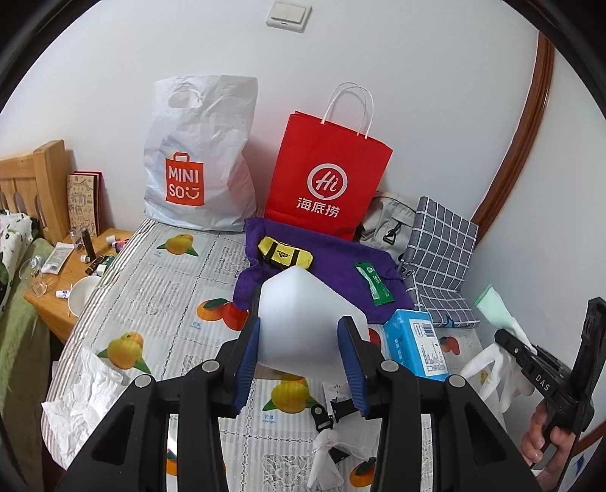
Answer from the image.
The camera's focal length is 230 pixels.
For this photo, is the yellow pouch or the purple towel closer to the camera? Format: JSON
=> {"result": "yellow pouch"}
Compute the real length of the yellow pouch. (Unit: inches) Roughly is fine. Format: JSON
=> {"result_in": 4}
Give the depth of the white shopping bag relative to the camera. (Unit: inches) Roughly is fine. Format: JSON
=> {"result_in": 14}
